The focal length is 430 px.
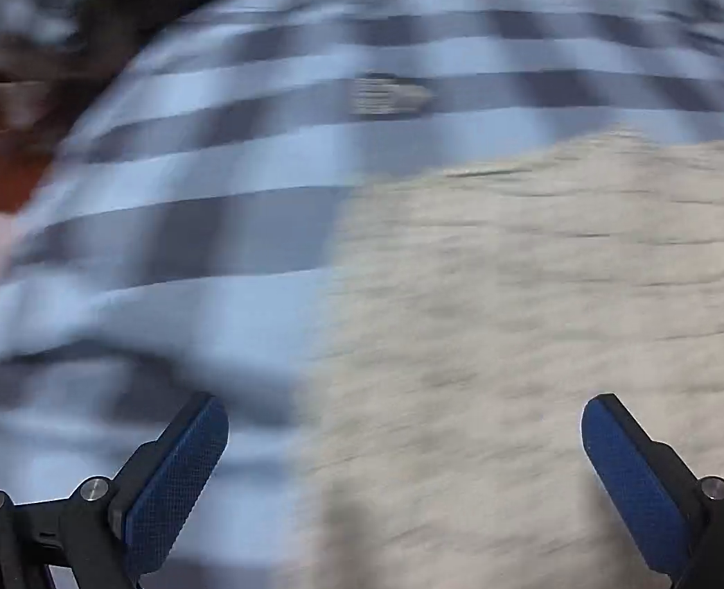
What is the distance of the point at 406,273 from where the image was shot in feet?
0.65

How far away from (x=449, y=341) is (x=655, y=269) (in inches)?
4.47

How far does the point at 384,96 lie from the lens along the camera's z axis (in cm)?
29.2

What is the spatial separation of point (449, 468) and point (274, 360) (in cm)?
8.7

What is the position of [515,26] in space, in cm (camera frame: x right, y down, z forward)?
(14.9, -26.9, 34.7)

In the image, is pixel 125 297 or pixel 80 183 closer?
pixel 125 297

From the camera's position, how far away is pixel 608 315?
6.56 inches

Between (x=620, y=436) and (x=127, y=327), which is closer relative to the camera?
(x=620, y=436)

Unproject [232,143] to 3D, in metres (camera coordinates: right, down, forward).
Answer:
(-0.095, -0.107, 0.284)

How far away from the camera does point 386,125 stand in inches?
10.68

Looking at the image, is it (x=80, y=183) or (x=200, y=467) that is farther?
(x=80, y=183)

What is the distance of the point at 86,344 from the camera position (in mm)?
201

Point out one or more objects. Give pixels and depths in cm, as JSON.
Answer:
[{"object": "beige knitted garment", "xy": [607, 317], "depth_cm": 16.6}]

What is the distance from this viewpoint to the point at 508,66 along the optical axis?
0.30 meters

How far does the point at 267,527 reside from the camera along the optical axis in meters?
0.15

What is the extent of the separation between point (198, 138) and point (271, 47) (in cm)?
15.1

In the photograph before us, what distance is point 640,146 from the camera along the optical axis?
0.23 meters

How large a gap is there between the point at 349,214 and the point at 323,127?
9.0cm
